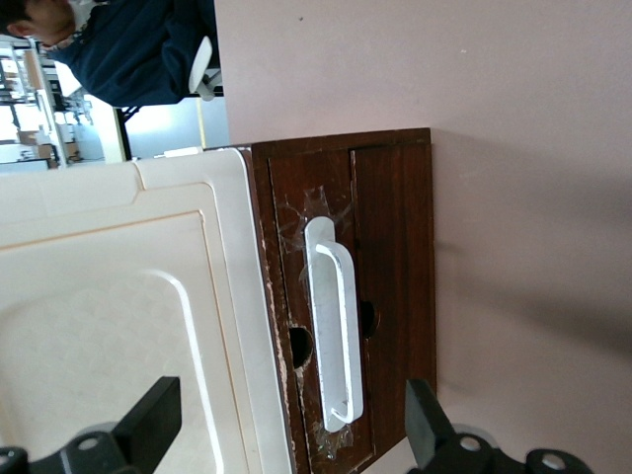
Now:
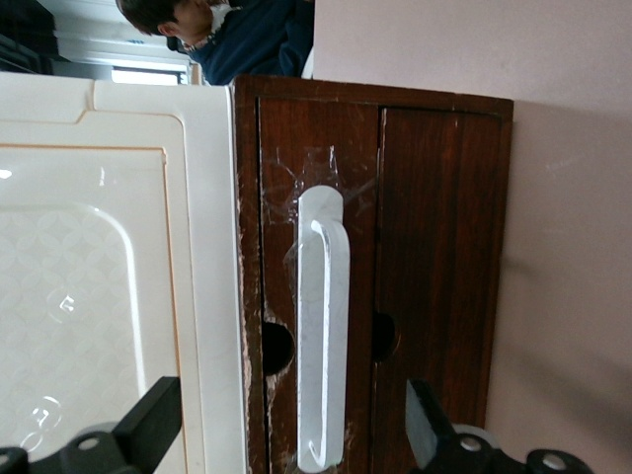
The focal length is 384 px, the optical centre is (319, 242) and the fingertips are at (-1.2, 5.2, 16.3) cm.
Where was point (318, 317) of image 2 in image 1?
[327, 315]
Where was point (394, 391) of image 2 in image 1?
[381, 356]
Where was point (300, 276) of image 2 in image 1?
[312, 287]
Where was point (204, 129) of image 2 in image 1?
[229, 189]
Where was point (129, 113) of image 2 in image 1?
[171, 186]
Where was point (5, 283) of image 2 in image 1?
[90, 349]
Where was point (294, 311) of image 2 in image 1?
[310, 315]
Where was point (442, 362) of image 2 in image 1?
[407, 327]
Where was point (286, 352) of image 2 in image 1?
[304, 346]
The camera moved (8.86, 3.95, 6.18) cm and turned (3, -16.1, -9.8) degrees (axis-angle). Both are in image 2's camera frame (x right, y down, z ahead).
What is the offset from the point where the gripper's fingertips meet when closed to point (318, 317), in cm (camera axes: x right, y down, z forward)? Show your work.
Match in image 1: (327, 315)
Lens distortion: small
Without the rotation = (327, 315) rotated by (-3, 16.1, 9.8) degrees = (423, 350)
Disparity in x = 423 - 318 = 105 px
Pixels from centre = 423 - 319 = 104 px
Depth = (focal length * move right - pixels from centre * move ahead) / disparity = (384 * 8.86 - 104 * 6.18) / 105 = (3402.24 - 642.72) / 105 = 2759.52 / 105 = 26.3 cm
Right of the camera = (x - centre x) * depth / focal length = (318 - 319) * 26.3 / 384 = -0.1 cm
Down from the camera = (y - centre y) * depth / focal length = (317 - 242) * 26.3 / 384 = 5.1 cm
Offset = (right, down, depth) - fingertips = (-0.1, 5.1, 26.3) - (-1.2, 5.2, 16.3) = (1.1, -0.1, 10.0) cm
Would closing now pinch that exact spot? no
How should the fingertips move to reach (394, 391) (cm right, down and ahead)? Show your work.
Match in image 1: (381, 356)
Lens distortion: small
Without the rotation = (381, 356) rotated by (-3, 16.1, 9.8) degrees = (477, 409)
Disparity in x = 477 - 394 = 83 px
Pixels from centre = 477 - 319 = 158 px
Depth = (focal length * move right - pixels from centre * move ahead) / disparity = (384 * 8.86 - 158 * 6.18) / 83 = (3402.24 - 976.44) / 83 = 2425.8 / 83 = 29.2 cm
Right of the camera = (x - centre x) * depth / focal length = (394 - 319) * 29.2 / 384 = 5.7 cm
Down from the camera = (y - centre y) * depth / focal length = (391 - 242) * 29.2 / 384 = 11.3 cm
Offset = (right, down, depth) - fingertips = (5.7, 11.3, 29.2) - (-1.2, 5.2, 16.3) = (6.9, 6.1, 12.9) cm
Would closing now pinch that exact spot? no
